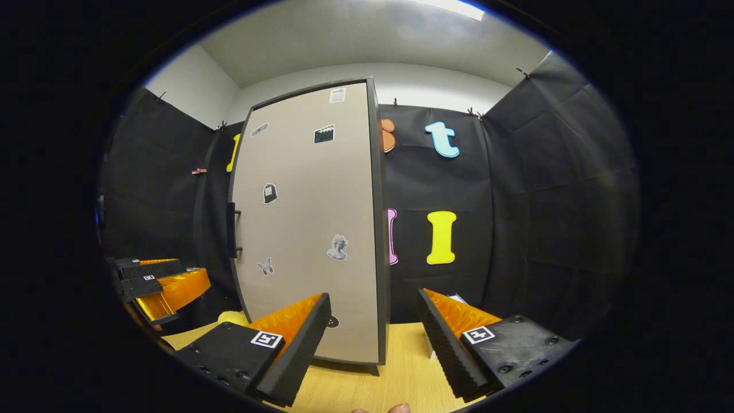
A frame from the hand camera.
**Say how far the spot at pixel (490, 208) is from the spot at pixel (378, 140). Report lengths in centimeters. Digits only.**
79.9

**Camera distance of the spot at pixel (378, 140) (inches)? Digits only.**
12.3

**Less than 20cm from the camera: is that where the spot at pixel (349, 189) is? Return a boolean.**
False

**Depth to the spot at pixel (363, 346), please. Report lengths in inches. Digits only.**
10.9

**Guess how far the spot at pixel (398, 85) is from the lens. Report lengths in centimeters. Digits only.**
97.8

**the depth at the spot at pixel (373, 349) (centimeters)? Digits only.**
27.5

